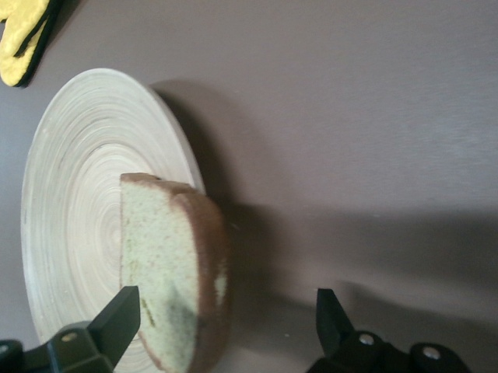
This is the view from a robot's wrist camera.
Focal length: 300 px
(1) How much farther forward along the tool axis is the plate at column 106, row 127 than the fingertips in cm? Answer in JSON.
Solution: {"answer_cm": 12.3}
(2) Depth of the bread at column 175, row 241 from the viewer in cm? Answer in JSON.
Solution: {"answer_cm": 15.5}
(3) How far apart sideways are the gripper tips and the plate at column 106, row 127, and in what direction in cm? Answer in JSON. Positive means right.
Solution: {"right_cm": -12.0}
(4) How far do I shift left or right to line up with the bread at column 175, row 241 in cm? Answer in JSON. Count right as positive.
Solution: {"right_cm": -2.8}
